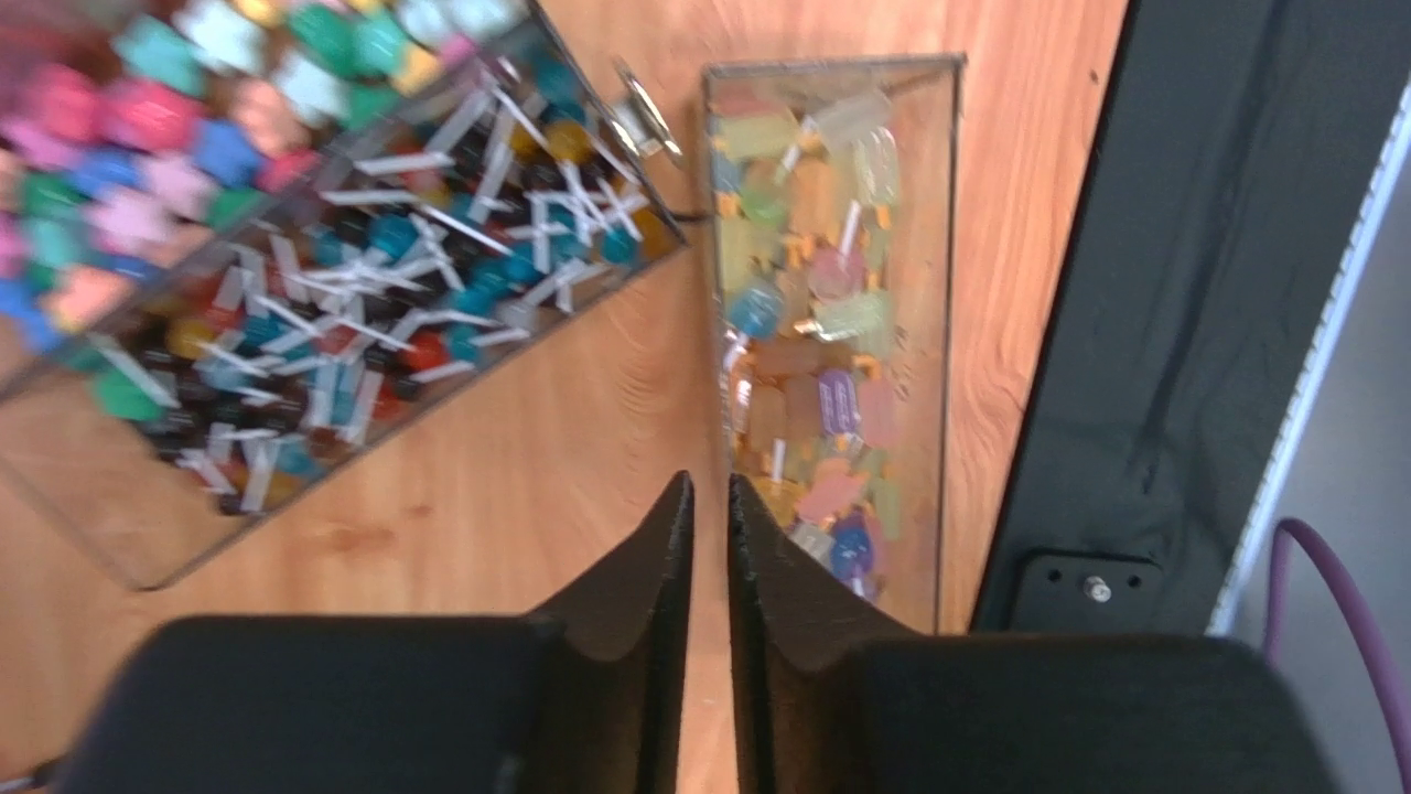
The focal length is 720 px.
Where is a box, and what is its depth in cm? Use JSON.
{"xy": [830, 130], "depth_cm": 27.8}
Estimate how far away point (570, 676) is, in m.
0.041
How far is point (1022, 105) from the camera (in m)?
0.281
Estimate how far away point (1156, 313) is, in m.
0.306
